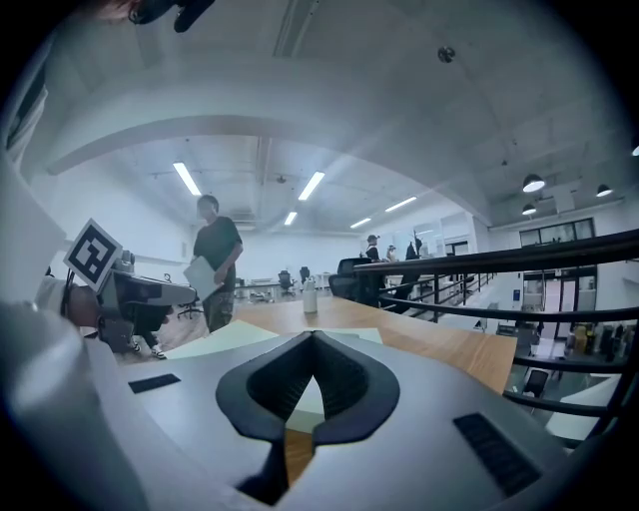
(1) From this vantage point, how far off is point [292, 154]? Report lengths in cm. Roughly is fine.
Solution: 285 cm
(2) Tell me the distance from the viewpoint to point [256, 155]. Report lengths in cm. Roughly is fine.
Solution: 269 cm
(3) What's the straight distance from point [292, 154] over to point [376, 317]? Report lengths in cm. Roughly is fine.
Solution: 339 cm
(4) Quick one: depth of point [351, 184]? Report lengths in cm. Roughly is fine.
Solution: 401 cm
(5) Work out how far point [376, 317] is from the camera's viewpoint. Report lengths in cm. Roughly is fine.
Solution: 67 cm
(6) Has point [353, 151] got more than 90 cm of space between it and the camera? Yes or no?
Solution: Yes
